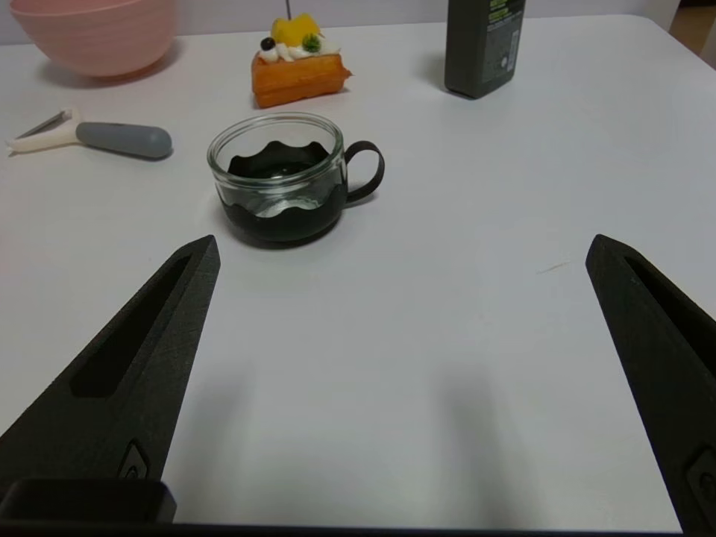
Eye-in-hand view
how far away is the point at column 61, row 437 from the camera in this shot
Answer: 6.8 cm
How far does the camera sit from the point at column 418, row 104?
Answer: 41.4 cm
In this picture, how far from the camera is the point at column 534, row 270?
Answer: 26.3 cm
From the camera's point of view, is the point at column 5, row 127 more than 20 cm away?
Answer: yes
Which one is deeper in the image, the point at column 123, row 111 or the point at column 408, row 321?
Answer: the point at column 123, row 111
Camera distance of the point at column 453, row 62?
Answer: 40.8 cm
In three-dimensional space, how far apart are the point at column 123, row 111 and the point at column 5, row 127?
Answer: 10.3 cm
